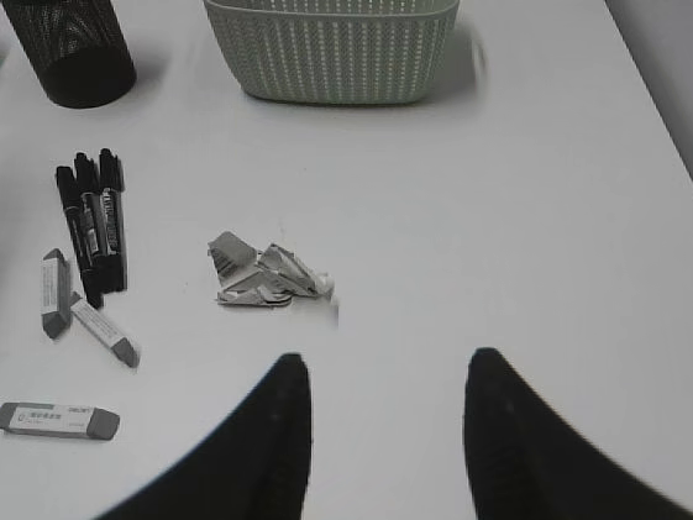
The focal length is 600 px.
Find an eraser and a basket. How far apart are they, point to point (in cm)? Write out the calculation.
Eraser: at (20, 419), depth: about 33.5 cm
Basket: at (336, 52), depth: about 46.9 cm
Difference in the image plane: about 29.7 cm
Depth difference = 46.9 - 33.5 = 13.4 cm
Distance = sqrt(difference in the image plane^2 + depth difference^2) = sqrt(29.7^2 + 13.4^2) = 32.6 cm
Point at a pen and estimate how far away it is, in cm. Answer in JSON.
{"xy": [67, 184], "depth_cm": 44.1}
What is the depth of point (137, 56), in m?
0.55
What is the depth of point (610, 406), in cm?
36.0
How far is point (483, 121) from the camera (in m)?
0.51
